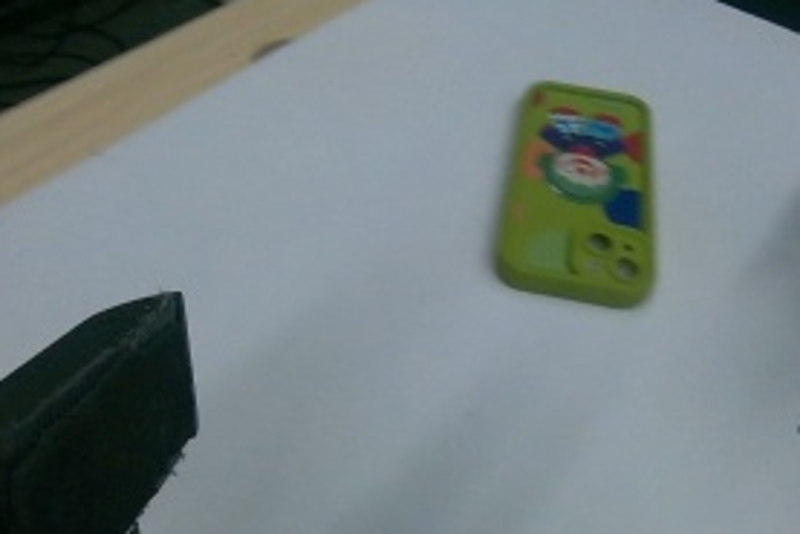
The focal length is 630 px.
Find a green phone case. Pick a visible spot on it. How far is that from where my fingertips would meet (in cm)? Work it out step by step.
Where the fingertips would meet: at (495, 316), depth ≈ 11.4 cm
Green phone case: at (576, 246), depth ≈ 29.6 cm
Forward = object depth − fingertip depth = 29.6 − 11.4 = 18.2 cm
Right of the fingertips ≈ 5.4 cm
Down from the fingertips ≈ -2.1 cm
Distance = √(forward² + right² + down²) = √(18.2² + 5.4² + (-2.1)²) = 19.1 cm
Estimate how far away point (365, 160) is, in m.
0.340
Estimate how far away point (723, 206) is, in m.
0.334
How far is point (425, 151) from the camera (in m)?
0.347
